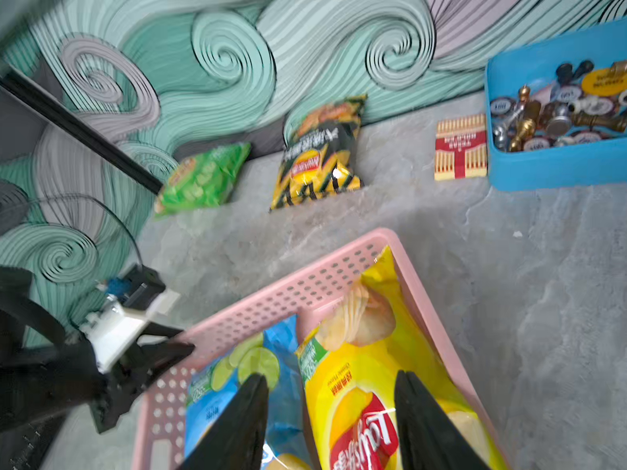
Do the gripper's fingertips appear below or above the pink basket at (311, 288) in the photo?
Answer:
below
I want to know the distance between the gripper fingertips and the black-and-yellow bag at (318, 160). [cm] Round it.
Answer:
~38 centimetres
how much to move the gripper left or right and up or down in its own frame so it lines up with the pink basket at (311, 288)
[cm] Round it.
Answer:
2 centimetres to the left, 12 centimetres down
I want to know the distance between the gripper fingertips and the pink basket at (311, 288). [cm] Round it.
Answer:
~25 centimetres
